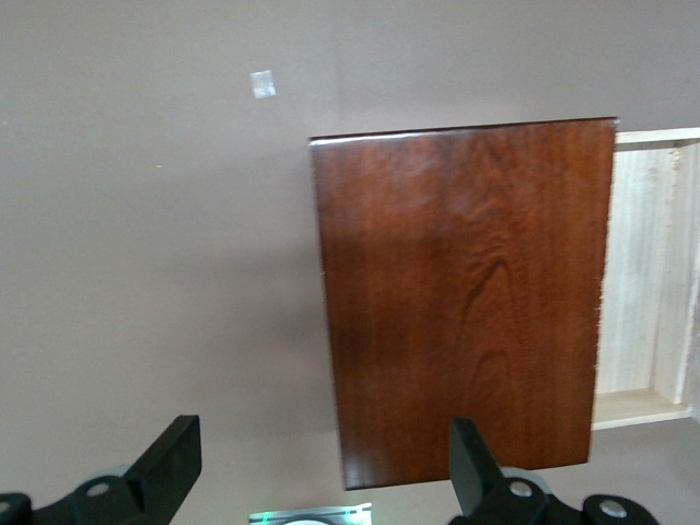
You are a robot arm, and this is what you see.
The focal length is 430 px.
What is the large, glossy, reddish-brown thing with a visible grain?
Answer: It is a flat polished wooden panel.
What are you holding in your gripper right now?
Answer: Nothing
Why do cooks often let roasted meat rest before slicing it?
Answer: Resting helps the meat keep more of its juices when it is cut.
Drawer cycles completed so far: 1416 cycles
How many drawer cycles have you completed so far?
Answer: 1416 cycles
Along the viewing direction, how far away is the box at [466, 295] (centimeters)? Leave out the unit.
Answer: 37.9
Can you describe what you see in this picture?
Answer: A glossy reddish-brown wooden panel stands beside an open pale wooden compartment against a plain greyish surface, with two black gripper fingers at the bottom.
